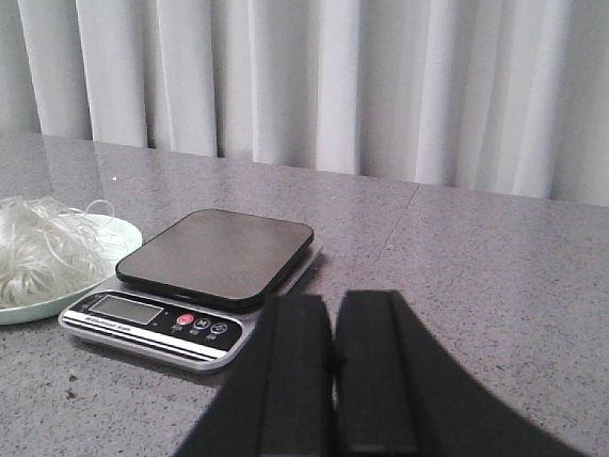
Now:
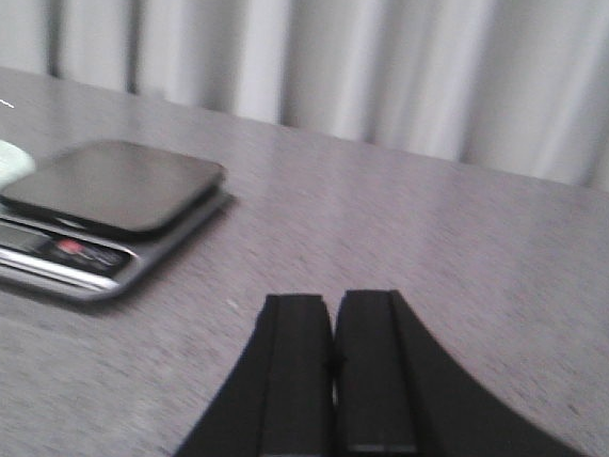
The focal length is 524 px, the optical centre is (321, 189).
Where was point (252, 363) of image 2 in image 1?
on the gripper
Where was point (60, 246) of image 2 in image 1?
[176, 318]
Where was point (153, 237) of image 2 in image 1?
[254, 305]
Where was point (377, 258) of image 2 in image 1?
[472, 313]
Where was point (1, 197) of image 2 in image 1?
[118, 272]
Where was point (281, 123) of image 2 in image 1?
[360, 174]
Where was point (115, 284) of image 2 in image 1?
[225, 353]
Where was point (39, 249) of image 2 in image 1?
[158, 322]
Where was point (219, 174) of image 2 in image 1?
[309, 237]
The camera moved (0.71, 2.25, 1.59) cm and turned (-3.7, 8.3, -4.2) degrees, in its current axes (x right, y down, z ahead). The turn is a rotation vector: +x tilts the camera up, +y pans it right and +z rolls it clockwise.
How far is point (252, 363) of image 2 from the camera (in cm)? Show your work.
Same point in image 1: it moves with the camera, so can't triangulate
Depth by eye ~ 8.4 cm
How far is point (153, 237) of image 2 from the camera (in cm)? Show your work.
Same point in image 1: (254, 305)
Lens distortion: small
Corrected for the turn = (254, 305) rotated by (3.7, -8.3, 4.2) degrees = (169, 265)
Parallax in y = 265 - 237 = 28 px
Pixels from centre = 265 - 189 = 76 px
Depth = (focal length * move down - pixels from centre * move ahead) / parallax = (524 * 2.25 - 76 * 1.59) / 28 = (1179 - 120.84) / 28 = 1058.16 / 28 = 37.8 cm
